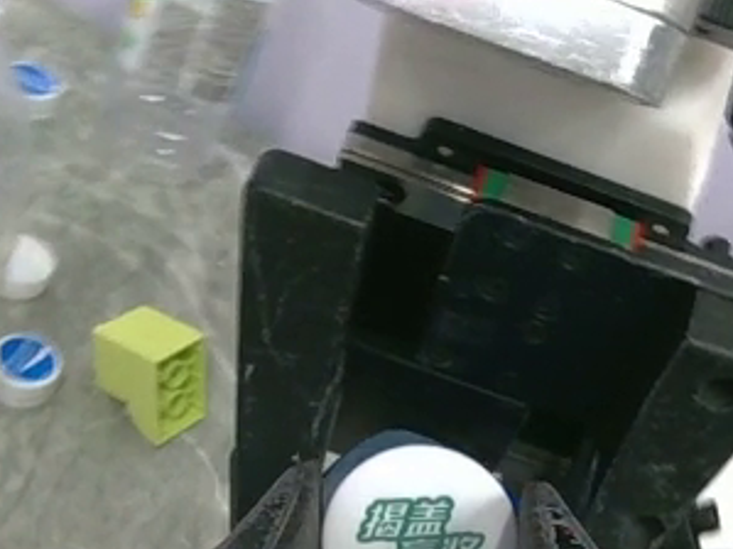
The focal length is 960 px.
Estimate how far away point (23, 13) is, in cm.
57.0
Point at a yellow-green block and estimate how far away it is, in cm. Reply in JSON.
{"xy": [148, 356], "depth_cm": 41.9}
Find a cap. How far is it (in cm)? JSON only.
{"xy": [23, 368], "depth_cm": 41.6}
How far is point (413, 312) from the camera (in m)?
0.187
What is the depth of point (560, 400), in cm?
19.0
